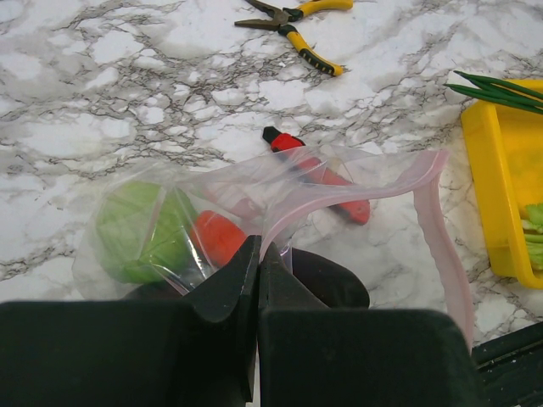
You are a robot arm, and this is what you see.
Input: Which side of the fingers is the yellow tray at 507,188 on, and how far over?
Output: Right: 26.9 cm
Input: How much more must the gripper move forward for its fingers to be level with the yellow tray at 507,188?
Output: 17.1 cm
